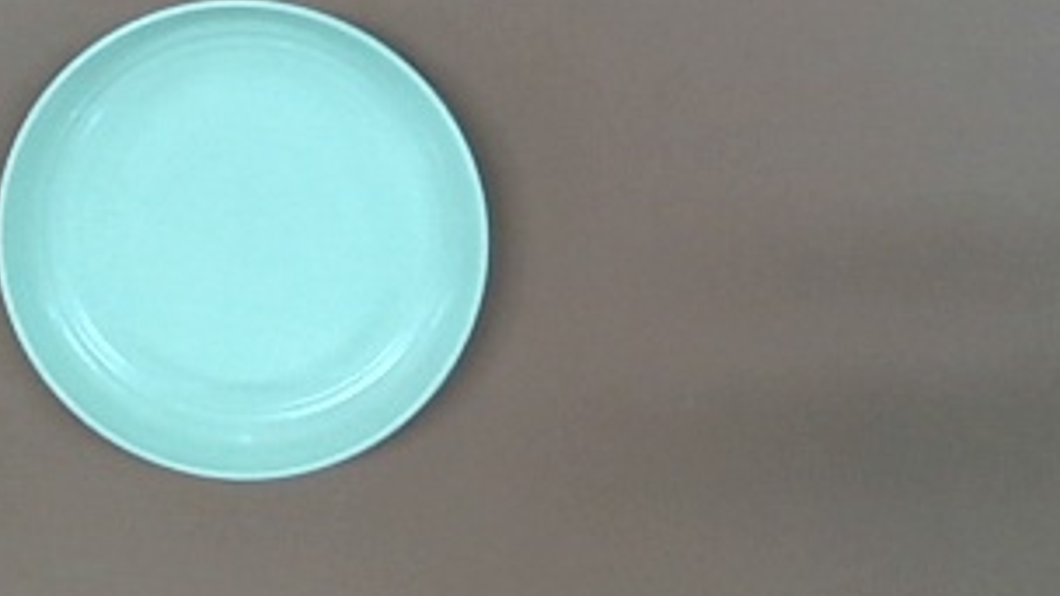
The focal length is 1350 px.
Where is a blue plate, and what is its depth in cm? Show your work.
Location: (238, 214)
Endpoints: (242, 1), (242, 475)
Size in pixels = 475 − 1 = 474 px
Physical size ≈ 19.8 cm
Depth = focal length × physical size ÷ size in pixels = 1350 × 19.8 ÷ 474 = 56.4 cm
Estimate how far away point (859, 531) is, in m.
0.59
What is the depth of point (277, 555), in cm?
59.3
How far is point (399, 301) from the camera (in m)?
0.57
